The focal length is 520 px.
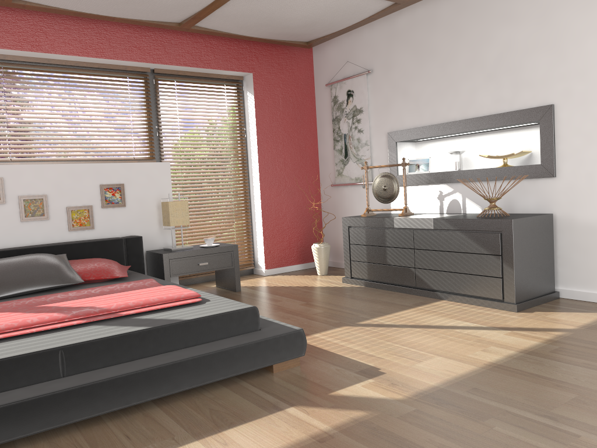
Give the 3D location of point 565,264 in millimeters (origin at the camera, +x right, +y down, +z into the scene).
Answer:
(1888, 287, 3661)

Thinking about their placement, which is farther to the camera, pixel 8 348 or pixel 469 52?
pixel 469 52

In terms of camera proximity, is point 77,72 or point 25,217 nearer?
point 25,217

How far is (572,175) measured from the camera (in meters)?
3.57

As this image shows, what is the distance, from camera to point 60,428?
2029 millimetres

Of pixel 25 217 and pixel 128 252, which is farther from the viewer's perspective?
pixel 128 252

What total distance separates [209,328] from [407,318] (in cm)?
148

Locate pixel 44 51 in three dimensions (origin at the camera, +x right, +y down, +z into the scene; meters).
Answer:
(-2.06, -1.39, 4.18)

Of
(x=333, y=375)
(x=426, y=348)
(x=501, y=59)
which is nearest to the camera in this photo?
(x=333, y=375)

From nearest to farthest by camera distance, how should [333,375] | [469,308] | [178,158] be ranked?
[333,375], [469,308], [178,158]

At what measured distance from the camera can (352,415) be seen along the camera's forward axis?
1.99m

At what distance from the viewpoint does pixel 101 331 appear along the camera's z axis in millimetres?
2268

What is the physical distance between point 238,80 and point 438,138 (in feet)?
7.14

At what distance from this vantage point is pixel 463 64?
4.20m

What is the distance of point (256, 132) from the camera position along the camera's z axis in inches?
211

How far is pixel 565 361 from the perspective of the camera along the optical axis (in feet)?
7.98

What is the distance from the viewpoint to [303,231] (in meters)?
5.73

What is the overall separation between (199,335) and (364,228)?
2389mm

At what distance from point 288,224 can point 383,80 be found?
1.79m

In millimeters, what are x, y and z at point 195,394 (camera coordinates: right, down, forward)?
(-459, 757, 2294)

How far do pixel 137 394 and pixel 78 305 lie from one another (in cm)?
75

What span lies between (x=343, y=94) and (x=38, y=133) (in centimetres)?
290

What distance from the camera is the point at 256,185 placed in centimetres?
544
